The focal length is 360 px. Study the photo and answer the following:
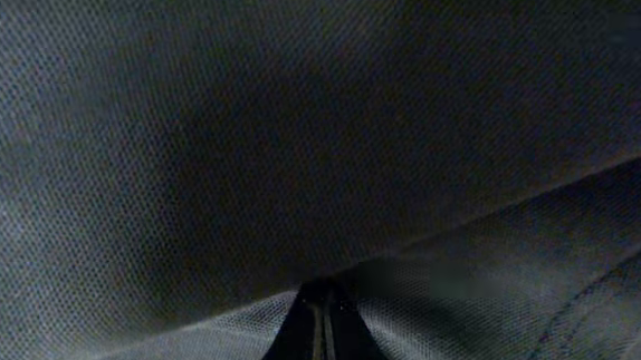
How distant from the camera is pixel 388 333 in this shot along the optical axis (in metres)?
0.09

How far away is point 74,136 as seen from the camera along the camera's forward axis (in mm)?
62

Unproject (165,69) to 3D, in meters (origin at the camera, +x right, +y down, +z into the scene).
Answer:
(-0.026, -0.019, 0.061)

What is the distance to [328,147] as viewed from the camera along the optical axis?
6.6cm

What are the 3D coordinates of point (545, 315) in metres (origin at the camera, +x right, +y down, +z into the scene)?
(0.055, 0.033, 0.088)

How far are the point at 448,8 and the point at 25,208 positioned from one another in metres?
0.08

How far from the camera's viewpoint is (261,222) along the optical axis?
0.223 feet

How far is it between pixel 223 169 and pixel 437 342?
6.9 centimetres

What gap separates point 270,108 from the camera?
0.06m

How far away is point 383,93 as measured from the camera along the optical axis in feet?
0.21

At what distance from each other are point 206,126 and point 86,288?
0.121ft

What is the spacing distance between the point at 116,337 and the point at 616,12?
0.11m

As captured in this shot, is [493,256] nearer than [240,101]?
No

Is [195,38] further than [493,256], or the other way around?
[493,256]

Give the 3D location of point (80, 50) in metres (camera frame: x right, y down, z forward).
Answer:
(-0.040, -0.022, 0.059)

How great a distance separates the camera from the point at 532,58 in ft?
0.21

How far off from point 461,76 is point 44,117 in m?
0.07

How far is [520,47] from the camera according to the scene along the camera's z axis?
6.5cm

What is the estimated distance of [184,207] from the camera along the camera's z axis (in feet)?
0.21

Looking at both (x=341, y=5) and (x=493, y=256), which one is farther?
(x=493, y=256)
